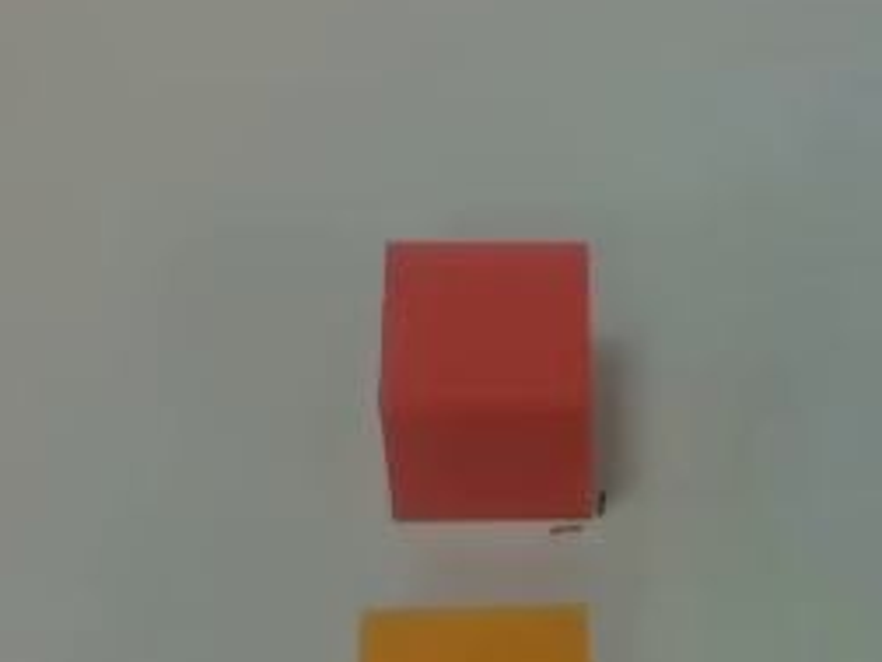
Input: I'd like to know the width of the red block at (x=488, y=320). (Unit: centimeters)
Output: 4.0 centimeters
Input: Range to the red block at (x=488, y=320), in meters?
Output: 0.419 meters
